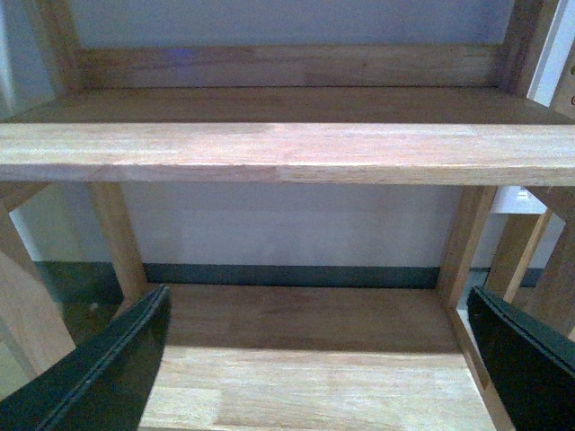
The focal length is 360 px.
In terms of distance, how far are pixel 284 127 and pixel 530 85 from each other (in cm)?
34.3

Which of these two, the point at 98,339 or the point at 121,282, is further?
the point at 121,282

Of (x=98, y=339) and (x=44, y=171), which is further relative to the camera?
(x=44, y=171)

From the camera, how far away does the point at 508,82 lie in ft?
1.60

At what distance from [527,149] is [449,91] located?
21.6 centimetres

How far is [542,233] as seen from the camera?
56.1 centimetres

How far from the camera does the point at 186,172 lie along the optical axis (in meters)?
0.29

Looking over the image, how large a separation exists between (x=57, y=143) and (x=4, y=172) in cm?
5.4

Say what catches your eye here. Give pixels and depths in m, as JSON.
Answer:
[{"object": "shelf board", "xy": [287, 153], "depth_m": 0.304}]

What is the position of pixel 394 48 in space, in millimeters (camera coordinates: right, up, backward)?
(148, 236, -491)

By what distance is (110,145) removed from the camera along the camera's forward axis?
1.076ft

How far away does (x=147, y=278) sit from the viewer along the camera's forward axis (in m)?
0.78

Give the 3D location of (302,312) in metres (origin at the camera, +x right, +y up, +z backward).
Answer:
(0.029, -0.185, -0.707)

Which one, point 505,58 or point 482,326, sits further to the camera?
point 505,58

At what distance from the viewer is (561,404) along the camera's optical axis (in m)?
0.07

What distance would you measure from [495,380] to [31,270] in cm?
50.7

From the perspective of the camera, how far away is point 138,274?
2.456ft

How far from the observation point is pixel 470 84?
0.51 m
